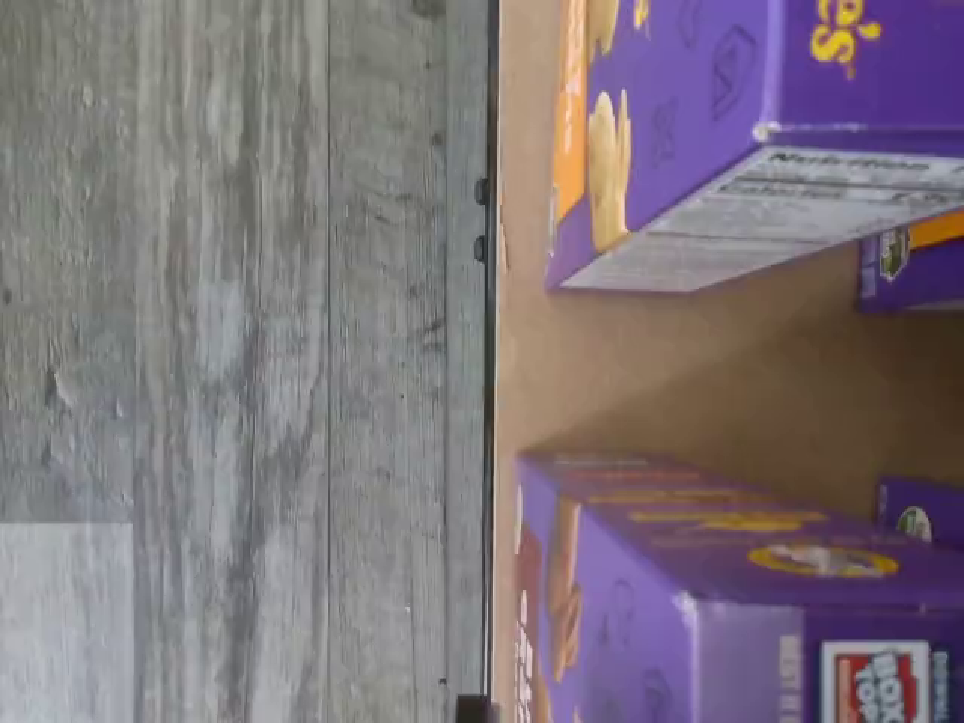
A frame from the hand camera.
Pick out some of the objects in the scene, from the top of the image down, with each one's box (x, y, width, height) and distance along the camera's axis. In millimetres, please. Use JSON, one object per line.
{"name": "purple cracker box", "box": [547, 0, 417, 292], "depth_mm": 129}
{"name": "purple cracker box", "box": [859, 211, 105, 101], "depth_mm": 268}
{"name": "purple cracker box", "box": [514, 458, 450, 265], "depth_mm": 119}
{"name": "purple cracker box", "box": [878, 476, 86, 72], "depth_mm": 279}

